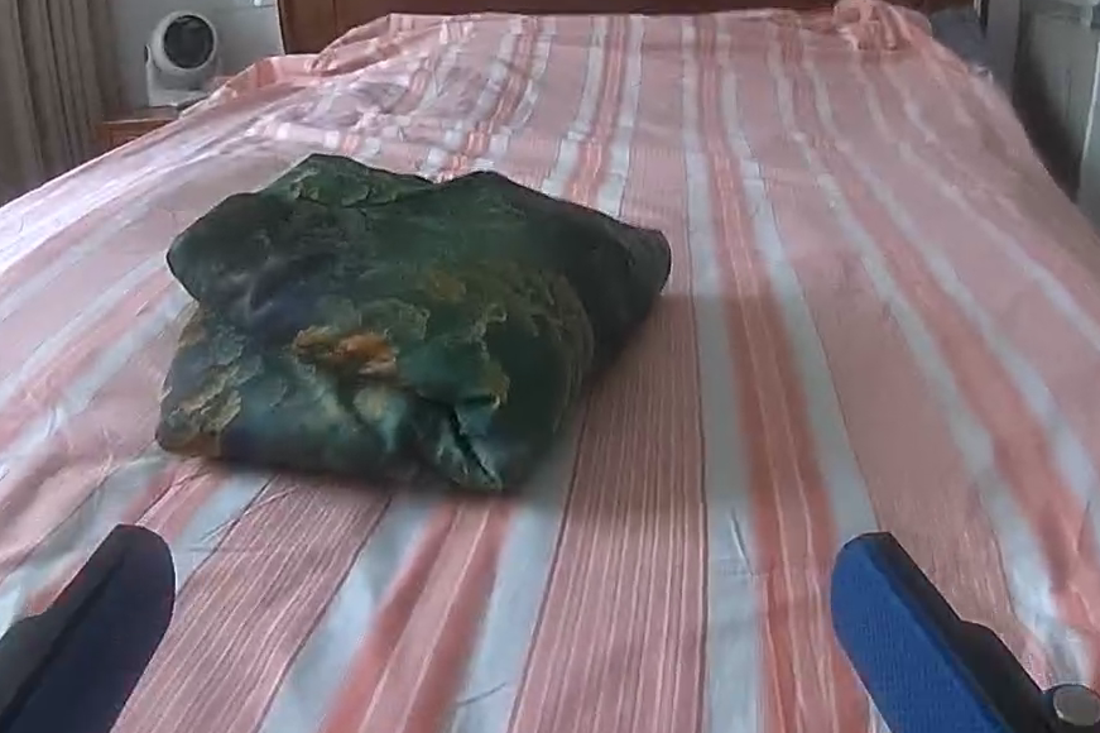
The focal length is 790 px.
Q1. Is the white fan more or less of a hazard to an arm working on the left side of the view than to one on the right?
A1. more

Q2. If I poke the garment near (x=378, y=321) on its left side, will it slide toward the centre of the photo?
A2. yes

Q3. Which side of the image centre is crowded by the white fan, right or left?
A3. left

